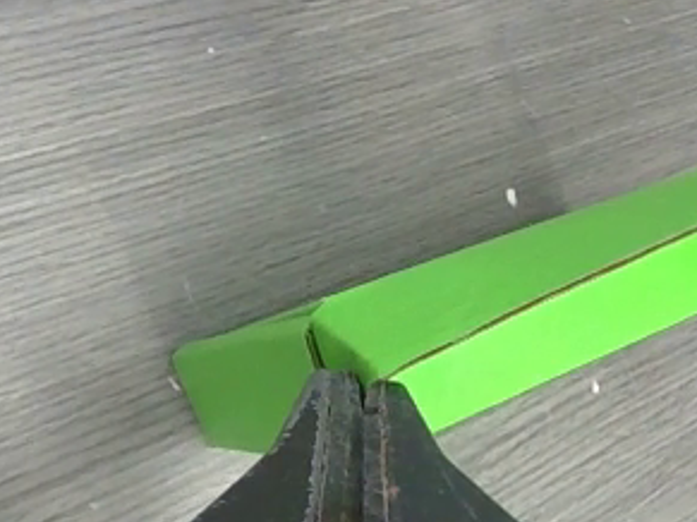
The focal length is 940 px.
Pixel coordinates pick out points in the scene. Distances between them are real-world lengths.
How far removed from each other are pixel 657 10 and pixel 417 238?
13.0 centimetres

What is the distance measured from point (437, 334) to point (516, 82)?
0.519ft

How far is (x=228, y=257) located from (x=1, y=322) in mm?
56

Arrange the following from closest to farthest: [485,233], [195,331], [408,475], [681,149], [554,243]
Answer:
[408,475], [554,243], [195,331], [485,233], [681,149]

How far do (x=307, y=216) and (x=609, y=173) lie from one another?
106 millimetres

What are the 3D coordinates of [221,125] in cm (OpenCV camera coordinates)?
(-3.2, -3.4, 24.1)

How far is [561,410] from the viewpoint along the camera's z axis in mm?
271

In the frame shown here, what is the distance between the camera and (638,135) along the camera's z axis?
303mm

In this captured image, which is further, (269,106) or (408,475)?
(269,106)

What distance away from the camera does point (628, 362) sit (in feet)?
0.935

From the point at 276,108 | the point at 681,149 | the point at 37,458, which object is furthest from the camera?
the point at 681,149

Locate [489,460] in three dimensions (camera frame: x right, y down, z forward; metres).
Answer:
(0.039, 0.055, 0.258)

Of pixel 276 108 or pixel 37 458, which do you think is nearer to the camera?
pixel 37 458

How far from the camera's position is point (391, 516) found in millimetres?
88

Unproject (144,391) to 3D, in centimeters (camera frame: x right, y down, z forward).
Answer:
(-4.7, 3.1, 22.1)

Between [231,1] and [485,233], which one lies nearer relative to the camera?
[231,1]

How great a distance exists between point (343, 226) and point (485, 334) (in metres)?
0.097

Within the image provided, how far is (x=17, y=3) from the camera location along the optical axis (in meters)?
0.225

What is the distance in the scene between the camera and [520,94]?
0.936 ft

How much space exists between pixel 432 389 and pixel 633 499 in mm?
149

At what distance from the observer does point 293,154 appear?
0.815 ft

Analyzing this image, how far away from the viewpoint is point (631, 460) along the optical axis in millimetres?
279

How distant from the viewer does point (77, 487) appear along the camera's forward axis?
210 millimetres
